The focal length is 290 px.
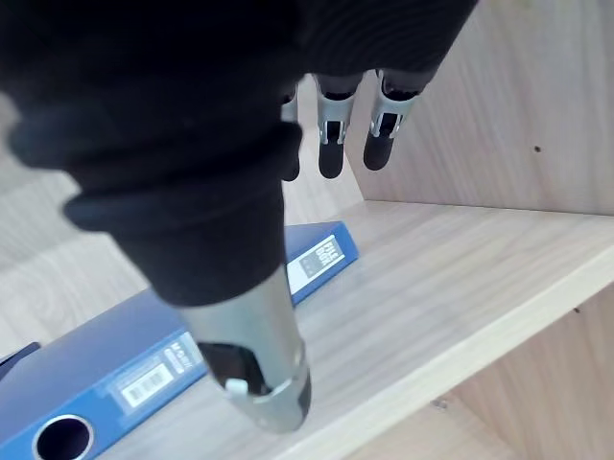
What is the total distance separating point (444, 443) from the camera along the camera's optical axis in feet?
1.472

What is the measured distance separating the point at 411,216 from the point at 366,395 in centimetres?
23.6

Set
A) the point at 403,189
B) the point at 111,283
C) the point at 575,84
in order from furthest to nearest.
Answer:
1. the point at 111,283
2. the point at 403,189
3. the point at 575,84

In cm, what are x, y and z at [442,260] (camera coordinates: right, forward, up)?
(11.0, 22.2, -1.4)

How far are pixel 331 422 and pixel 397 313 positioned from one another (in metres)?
0.085

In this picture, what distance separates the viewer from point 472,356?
140 millimetres

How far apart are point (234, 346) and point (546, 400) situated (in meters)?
0.372

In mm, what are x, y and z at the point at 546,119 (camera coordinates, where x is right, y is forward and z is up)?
(155, 180, 77)

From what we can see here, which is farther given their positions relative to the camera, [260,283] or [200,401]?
[200,401]

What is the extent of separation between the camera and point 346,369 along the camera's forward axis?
147mm

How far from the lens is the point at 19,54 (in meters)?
0.035

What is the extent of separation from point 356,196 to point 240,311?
0.426 meters

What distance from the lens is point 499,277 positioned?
0.548 feet

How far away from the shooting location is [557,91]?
0.551ft

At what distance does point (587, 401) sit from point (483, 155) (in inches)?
8.99

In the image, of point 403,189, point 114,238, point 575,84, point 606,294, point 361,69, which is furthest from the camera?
point 403,189

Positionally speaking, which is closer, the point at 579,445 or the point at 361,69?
the point at 361,69

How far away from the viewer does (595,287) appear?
0.150m

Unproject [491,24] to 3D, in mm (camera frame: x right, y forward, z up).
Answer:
(123, 183, 139)

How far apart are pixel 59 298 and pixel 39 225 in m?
0.105

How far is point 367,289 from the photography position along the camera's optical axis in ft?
0.738

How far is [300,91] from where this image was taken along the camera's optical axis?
0.431 m

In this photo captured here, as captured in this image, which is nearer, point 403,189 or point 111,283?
point 403,189
